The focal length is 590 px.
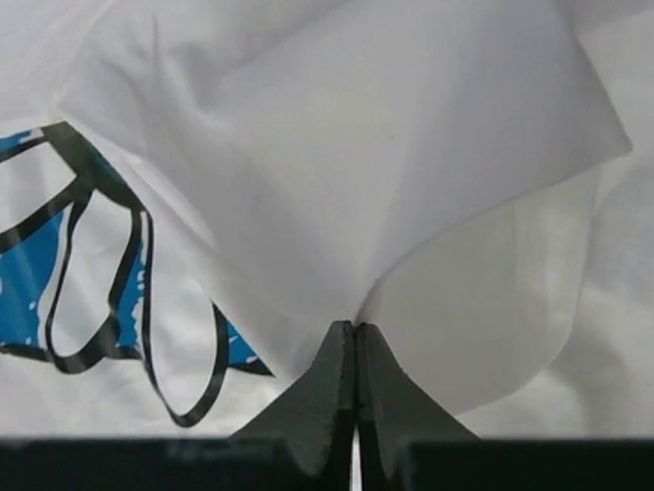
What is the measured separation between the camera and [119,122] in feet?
0.68

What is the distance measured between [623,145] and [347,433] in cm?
15.2

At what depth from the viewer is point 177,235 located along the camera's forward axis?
0.21 m

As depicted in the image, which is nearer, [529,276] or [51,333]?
[529,276]

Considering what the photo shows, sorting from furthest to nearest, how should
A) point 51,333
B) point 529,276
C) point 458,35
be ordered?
point 51,333
point 529,276
point 458,35

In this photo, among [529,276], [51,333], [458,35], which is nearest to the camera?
[458,35]

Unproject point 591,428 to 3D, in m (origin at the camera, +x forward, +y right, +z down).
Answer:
(0.228, 0.106, 0.074)

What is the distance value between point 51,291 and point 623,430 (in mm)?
238

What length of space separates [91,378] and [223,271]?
3.77 inches

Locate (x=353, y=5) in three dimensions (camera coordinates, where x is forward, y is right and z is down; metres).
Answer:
(0.181, 0.008, -0.073)

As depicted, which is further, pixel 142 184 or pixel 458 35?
pixel 142 184

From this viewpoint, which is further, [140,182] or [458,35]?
[140,182]

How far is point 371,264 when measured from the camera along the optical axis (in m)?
0.20

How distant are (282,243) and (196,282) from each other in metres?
0.05

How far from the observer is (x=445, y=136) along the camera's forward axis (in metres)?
0.19

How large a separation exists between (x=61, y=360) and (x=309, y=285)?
126 millimetres

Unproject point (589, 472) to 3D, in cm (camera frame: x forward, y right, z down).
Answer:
(3.2, 1.5, 1.3)

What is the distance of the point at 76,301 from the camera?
0.25 meters

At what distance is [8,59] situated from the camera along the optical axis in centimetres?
21.1

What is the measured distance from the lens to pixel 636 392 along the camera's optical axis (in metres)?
0.22

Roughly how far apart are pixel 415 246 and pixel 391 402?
0.11 meters

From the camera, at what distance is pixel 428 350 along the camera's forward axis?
0.21m

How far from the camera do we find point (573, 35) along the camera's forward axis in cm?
17.6
